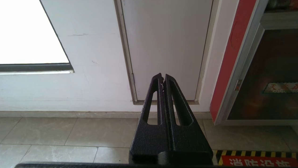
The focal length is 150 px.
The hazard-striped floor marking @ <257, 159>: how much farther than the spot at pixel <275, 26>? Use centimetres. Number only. 40.2
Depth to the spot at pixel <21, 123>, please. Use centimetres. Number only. 144.5
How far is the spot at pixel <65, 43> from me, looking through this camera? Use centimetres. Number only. 97.9
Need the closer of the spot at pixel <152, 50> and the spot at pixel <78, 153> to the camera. spot at pixel <152, 50>
